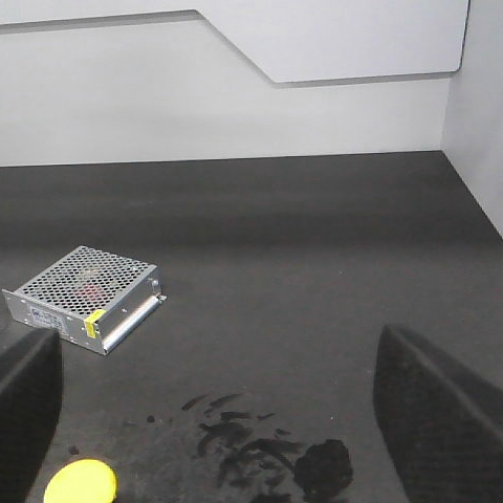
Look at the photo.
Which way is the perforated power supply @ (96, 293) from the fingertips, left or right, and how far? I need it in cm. Approximately 11.6 cm left.
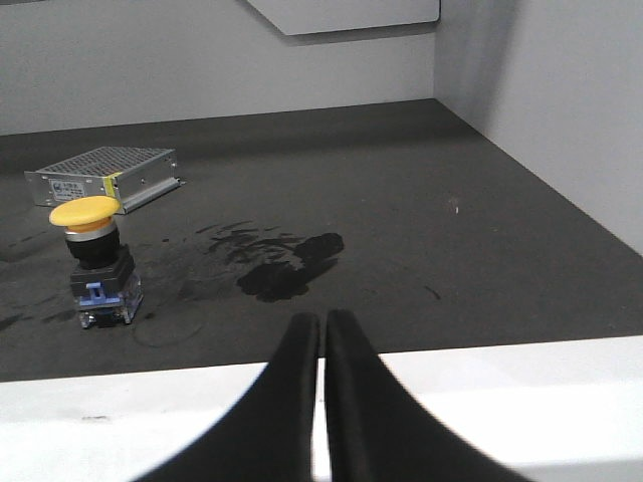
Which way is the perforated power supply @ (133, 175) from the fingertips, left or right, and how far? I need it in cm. Approximately 18.7 cm left.
